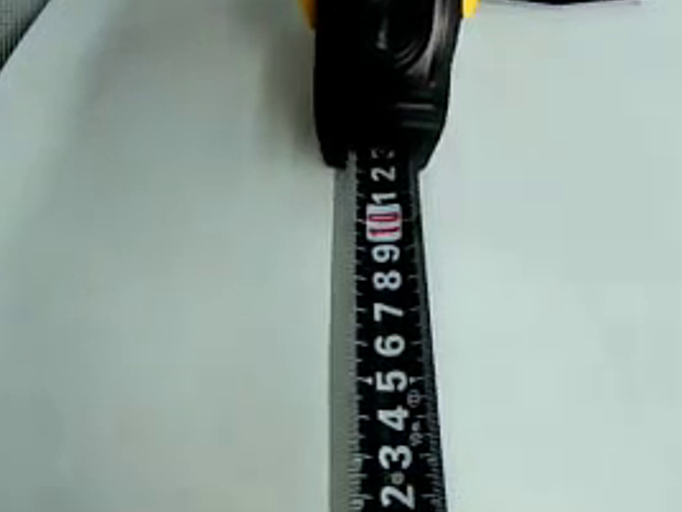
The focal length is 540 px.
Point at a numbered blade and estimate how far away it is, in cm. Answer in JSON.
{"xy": [395, 487], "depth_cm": 12.5}
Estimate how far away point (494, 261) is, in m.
0.17
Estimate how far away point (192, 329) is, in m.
0.15
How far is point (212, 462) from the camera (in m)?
0.13
